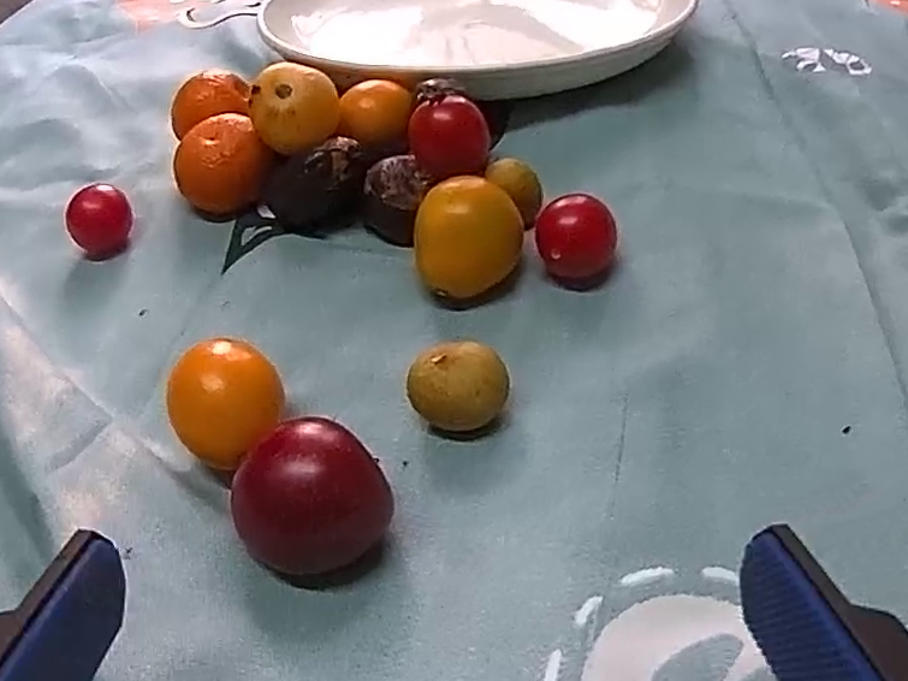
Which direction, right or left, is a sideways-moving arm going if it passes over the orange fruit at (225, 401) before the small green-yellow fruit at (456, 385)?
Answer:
Right
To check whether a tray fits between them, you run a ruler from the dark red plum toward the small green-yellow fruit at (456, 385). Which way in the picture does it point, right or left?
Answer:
Right
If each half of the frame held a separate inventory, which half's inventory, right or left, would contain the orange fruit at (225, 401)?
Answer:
Left
